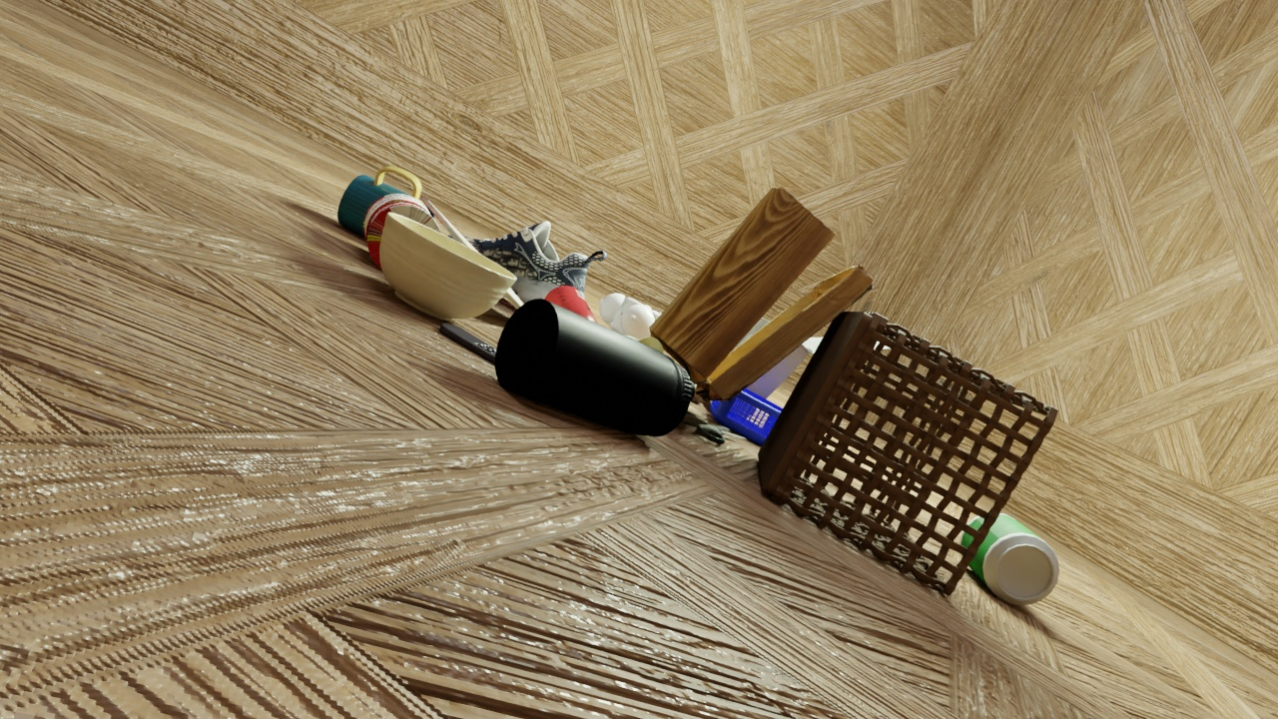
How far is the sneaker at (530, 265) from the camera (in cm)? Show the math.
Edge pixels: (473, 238), (581, 297)
True size across the view ~ 18.5 cm
Apparent size = sqrt((581 - 473)**2 + (297 - 238)**2) = 123 px
Focal length ~ 920 px
Distance from the camera = focal length * true size / apparent size = 920 * 18.5 / 123 = 138.4 cm
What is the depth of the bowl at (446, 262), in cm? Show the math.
Edge pixels: (384, 224), (512, 290)
True size across the view ~ 15.4 cm
Apparent size = sqrt((512 - 384)**2 + (290 - 224)**2) = 144 px
Distance from the camera = focal length * true size / apparent size = 920 * 15.4 / 144 = 98.4 cm
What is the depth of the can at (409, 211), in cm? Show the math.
Edge pixels: (368, 252), (431, 212)
True size across the view ~ 9.1 cm
Apparent size = sqrt((431 - 368)**2 + (252 - 212)**2) = 75 px
Distance from the camera = focal length * true size / apparent size = 920 * 9.1 / 75 = 111.6 cm
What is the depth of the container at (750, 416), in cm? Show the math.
Edge pixels: (711, 400), (769, 433)
True size across the view ~ 9.8 cm
Apparent size = sqrt((769 - 711)**2 + (433 - 400)**2) = 67 px
Distance from the camera = focal length * true size / apparent size = 920 * 9.8 / 67 = 134.6 cm
